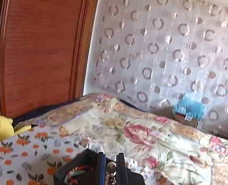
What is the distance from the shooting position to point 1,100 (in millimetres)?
911

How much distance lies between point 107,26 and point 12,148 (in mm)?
2160

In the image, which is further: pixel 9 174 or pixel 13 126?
pixel 13 126

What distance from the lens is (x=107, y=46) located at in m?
2.37

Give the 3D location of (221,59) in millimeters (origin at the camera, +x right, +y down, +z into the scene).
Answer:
(1234, -421, 1741)

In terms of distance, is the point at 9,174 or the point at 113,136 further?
the point at 113,136

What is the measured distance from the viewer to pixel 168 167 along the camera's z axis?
35.03 inches

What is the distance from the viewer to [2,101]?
91.6cm

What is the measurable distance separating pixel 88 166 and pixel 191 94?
189.8 centimetres

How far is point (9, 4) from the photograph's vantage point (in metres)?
0.76

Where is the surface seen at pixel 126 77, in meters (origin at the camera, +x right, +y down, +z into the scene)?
(0.168, -0.200, 2.334)

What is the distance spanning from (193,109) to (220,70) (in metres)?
0.57

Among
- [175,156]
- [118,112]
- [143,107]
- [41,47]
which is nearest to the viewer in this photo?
[175,156]

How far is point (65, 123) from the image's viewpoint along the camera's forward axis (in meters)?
1.08

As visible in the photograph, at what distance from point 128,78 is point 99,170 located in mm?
2255

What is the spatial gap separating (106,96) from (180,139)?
0.78 metres

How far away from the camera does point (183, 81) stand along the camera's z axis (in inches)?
79.73

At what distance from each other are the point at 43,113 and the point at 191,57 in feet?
5.55

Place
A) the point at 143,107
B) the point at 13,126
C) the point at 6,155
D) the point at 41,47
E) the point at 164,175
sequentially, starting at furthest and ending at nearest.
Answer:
the point at 143,107 > the point at 41,47 > the point at 13,126 > the point at 164,175 > the point at 6,155

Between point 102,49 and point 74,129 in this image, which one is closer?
point 74,129

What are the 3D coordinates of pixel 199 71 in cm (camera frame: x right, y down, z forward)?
(101.0, -26.9, 191.1)

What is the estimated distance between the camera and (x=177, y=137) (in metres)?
1.26

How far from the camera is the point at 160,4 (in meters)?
1.94
